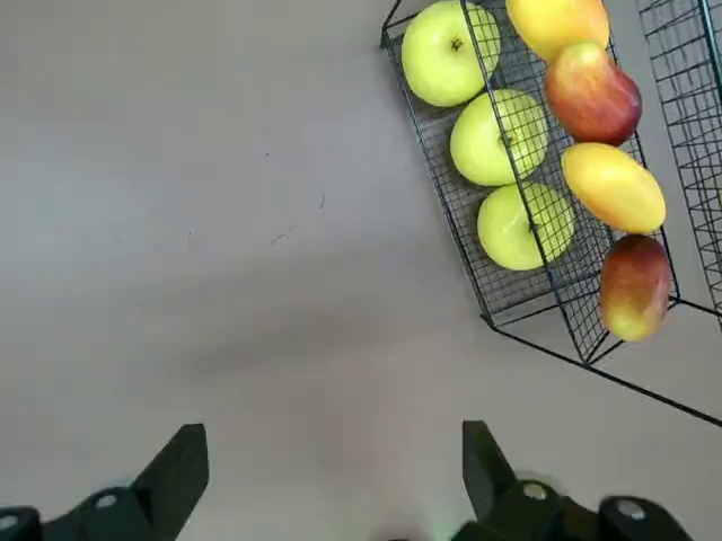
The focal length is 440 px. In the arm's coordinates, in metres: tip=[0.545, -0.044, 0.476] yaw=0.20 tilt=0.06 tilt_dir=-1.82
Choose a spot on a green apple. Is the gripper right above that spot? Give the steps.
Green apple: pixel (480, 154)
Going straight down, the gripper lands at: (365, 256)
Error right in the image ≈ 0.133 m
Error up in the image ≈ 0.126 m
Image right, in the arm's axes = (cos(yaw), sin(yaw)) = (cos(0.20), sin(0.20)) = (0.980, 0.199)
Image up, in the arm's axes = (-sin(yaw), cos(yaw)) = (-0.199, 0.980)
Move = error right × image right + error up × image up = 0.133 × (0.980, 0.199) + 0.126 × (-0.199, 0.980) = (0.105, 0.150) m
New position = tip + move = (0.545, -0.044) + (0.105, 0.150) = (0.650, 0.106) m
Distance to move = √(0.105² + 0.150²) = 0.183 m
Lined up (within 0.02 m)? 0.183 ≥ 0.02, so no
